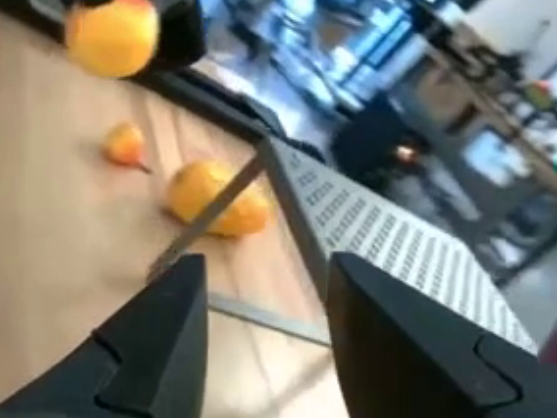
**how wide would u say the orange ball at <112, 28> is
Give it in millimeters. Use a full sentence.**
To grasp the orange ball at <112, 28>, the gripper must open about 31 millimeters.

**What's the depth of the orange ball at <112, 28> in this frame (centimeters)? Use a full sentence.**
Along the camera's viewing axis, the orange ball at <112, 28> is 21.4 centimeters out.

